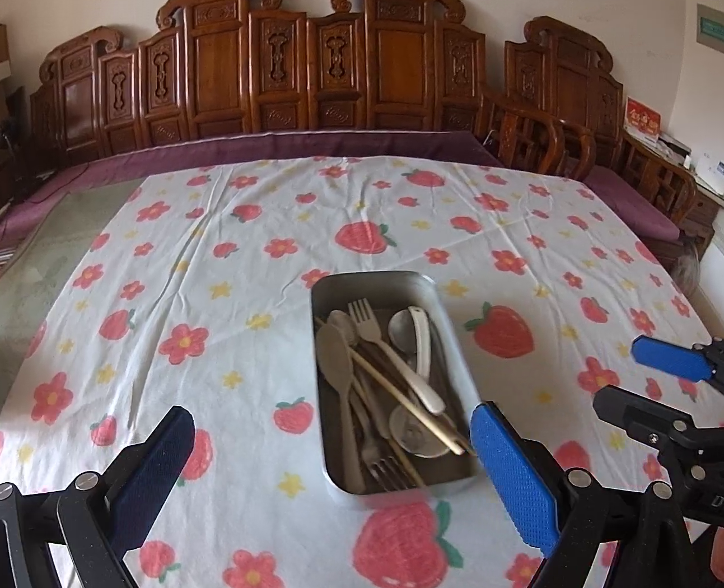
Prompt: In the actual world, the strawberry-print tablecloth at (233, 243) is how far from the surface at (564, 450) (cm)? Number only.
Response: 47.4

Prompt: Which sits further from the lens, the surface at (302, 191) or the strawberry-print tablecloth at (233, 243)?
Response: surface at (302, 191)

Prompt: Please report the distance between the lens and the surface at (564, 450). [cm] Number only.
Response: 26.2

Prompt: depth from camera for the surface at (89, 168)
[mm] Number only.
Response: 1037

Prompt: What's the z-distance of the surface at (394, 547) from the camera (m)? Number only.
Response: 0.204

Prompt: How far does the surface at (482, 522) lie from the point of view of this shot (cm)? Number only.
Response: 21.7

